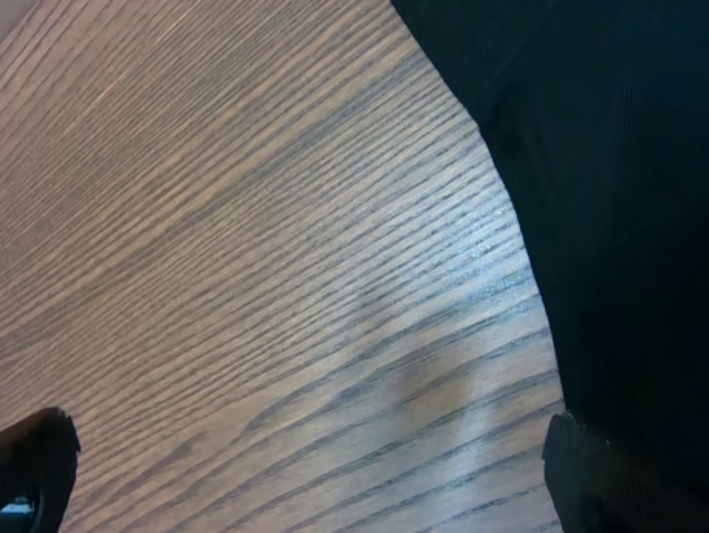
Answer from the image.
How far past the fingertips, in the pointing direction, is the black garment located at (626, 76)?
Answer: Around 0.081 meters forward.
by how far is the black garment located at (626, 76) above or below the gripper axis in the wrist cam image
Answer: The black garment located at (626, 76) is 0.057 meters up.
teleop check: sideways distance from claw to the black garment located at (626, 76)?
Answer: Roughly 0.091 meters to the right for the black garment located at (626, 76).
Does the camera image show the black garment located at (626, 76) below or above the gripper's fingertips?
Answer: In the camera image, the black garment located at (626, 76) is above the gripper's fingertips.
